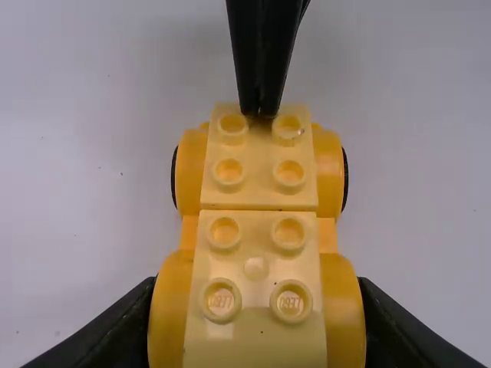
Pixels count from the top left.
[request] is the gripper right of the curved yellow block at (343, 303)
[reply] no
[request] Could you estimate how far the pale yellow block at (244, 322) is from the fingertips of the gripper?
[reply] 2.6 cm
